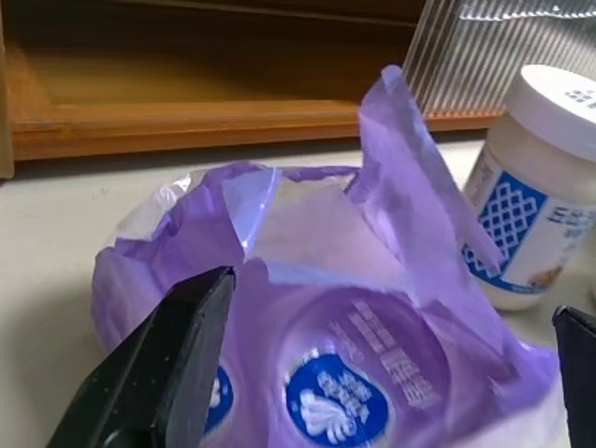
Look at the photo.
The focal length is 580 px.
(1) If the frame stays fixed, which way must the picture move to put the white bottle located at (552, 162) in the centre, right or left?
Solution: left
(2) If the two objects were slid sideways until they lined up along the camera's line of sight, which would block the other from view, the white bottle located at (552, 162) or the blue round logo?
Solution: the blue round logo
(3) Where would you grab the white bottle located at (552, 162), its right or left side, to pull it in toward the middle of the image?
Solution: left
